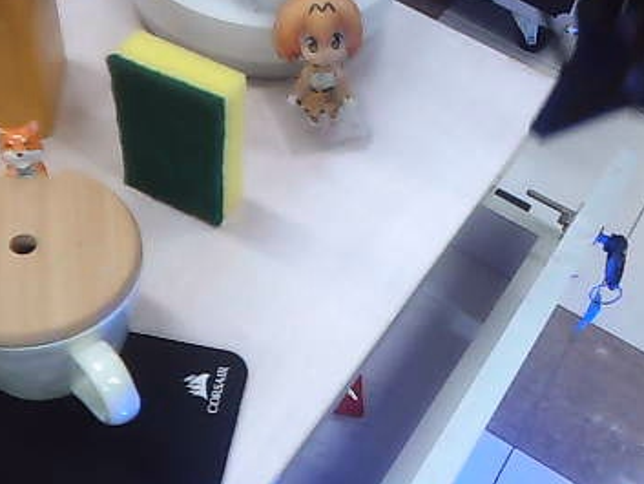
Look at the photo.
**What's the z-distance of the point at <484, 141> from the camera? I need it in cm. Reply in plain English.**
The distance between the lens and the point at <484, 141> is 60.3 cm.

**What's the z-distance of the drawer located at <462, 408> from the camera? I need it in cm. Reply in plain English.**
The distance between the lens and the drawer located at <462, 408> is 49.4 cm.

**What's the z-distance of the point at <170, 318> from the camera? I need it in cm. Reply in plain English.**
The distance between the lens and the point at <170, 318> is 47.9 cm.

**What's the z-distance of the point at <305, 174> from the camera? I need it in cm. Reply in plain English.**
The distance between the lens and the point at <305, 174> is 56.3 cm.

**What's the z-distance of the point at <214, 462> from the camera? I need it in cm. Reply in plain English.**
The distance between the lens and the point at <214, 462> is 42.2 cm.

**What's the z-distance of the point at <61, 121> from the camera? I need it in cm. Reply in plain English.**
The distance between the lens and the point at <61, 121> is 56.9 cm.

